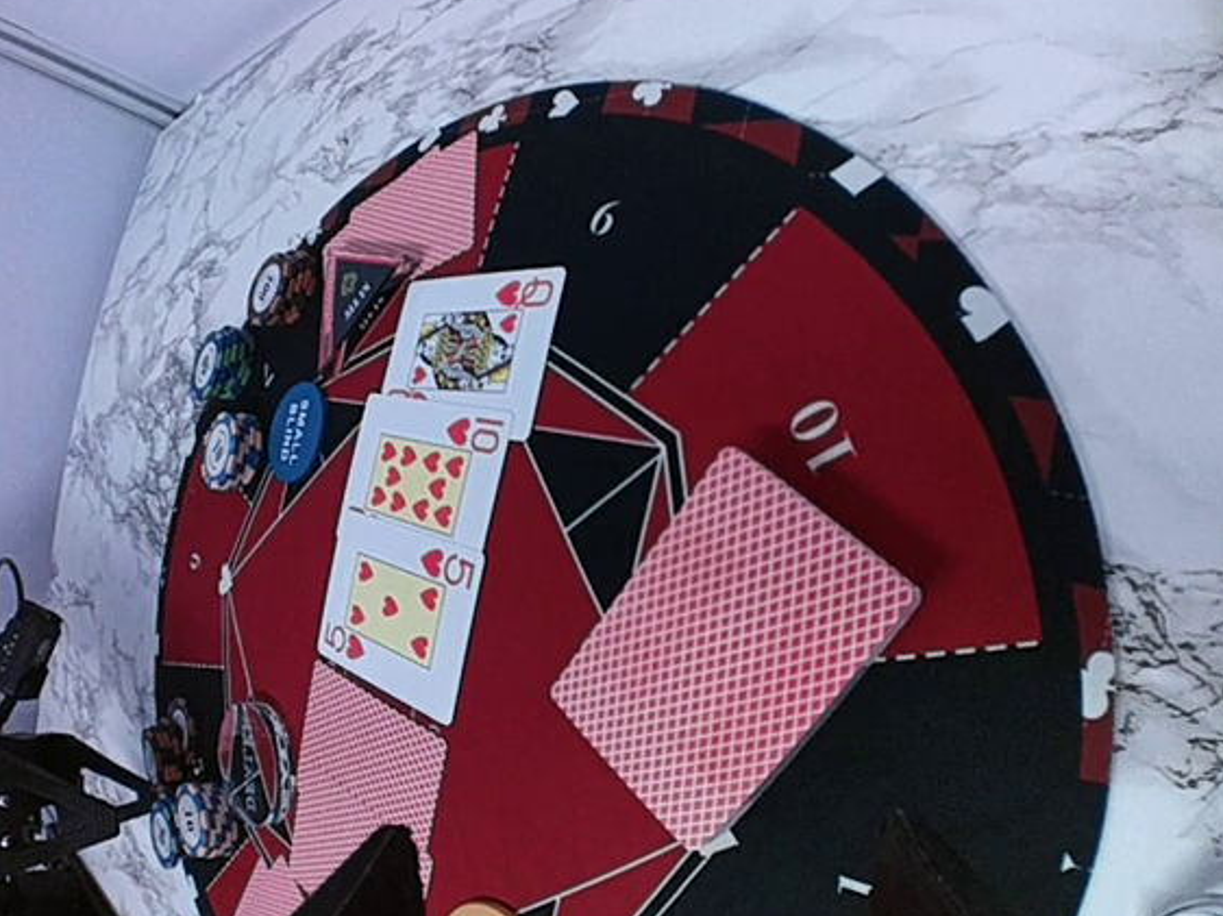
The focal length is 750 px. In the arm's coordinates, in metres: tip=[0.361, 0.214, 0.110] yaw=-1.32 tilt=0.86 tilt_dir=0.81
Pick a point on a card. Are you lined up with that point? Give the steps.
Card: at (401, 597)
Where the gripper would land if it went straight down: (851, 767)
Error right in the image ~ -0.167 m
Error up in the image ~ 0.053 m
Image right, in the arm's axes = (cos(yaw), sin(yaw)) = (cos(-1.32), sin(-1.32)) = (0.248, -0.969)
Image up, in the arm's axes = (-sin(yaw), cos(yaw)) = (0.969, 0.248)
Move = error right * image right + error up * image up = -0.167 * (0.248, -0.969) + 0.053 * (0.969, 0.248) = (0.010, 0.175) m
New position = tip + move = (0.361, 0.214) + (0.010, 0.175) = (0.371, 0.389) m
Length of the move = sqrt(0.010**2 + 0.175**2) = 0.175 m
Lined up (within 0.02 m)? 0.175 >= 0.02, so no
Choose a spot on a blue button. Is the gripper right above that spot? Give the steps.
Blue button: at (299, 425)
Where the gripper would land if it went straight down: (851, 767)
Error right in the image ~ -0.244 m
Error up in the image ~ 0.135 m
Image right, in the arm's axes = (cos(yaw), sin(yaw)) = (cos(-1.32), sin(-1.32)) = (0.248, -0.969)
Image up, in the arm's axes = (-sin(yaw), cos(yaw)) = (0.969, 0.248)
Move = error right * image right + error up * image up = -0.244 * (0.248, -0.969) + 0.135 * (0.969, 0.248) = (0.070, 0.270) m
New position = tip + move = (0.361, 0.214) + (0.070, 0.270) = (0.431, 0.484) m
Length of the move = sqrt(0.070**2 + 0.270**2) = 0.279 m
Lined up (within 0.02 m)? 0.279 >= 0.02, so no
